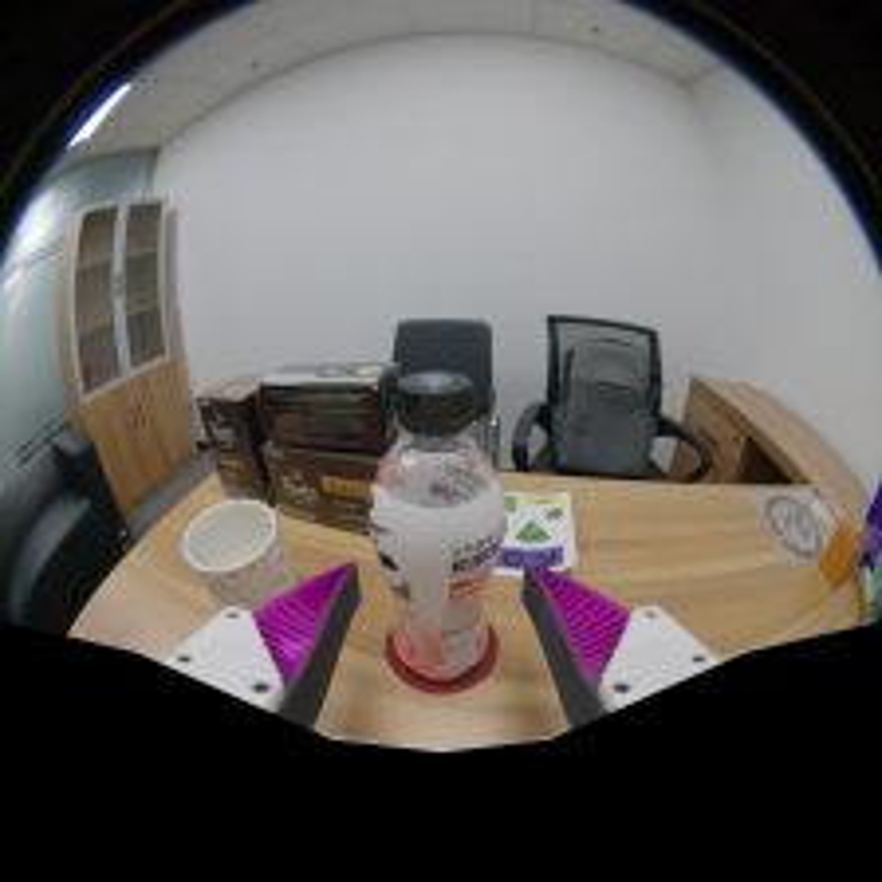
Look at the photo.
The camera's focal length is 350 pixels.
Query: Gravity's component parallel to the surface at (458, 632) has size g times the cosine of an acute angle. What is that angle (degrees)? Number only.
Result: 1
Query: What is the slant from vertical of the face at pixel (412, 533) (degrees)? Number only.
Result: 18
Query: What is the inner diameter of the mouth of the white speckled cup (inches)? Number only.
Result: 3.4
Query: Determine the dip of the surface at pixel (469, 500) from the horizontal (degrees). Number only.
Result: 60
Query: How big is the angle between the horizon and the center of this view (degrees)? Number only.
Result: 27
